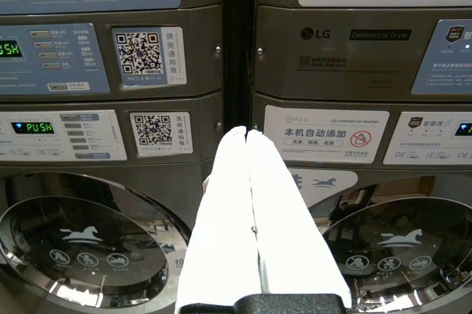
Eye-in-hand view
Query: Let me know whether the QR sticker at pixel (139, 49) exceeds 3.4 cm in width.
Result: Yep
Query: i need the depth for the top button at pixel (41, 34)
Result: Approximately 44.7 cm
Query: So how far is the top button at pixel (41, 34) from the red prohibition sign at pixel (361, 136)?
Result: Approximately 52.1 cm
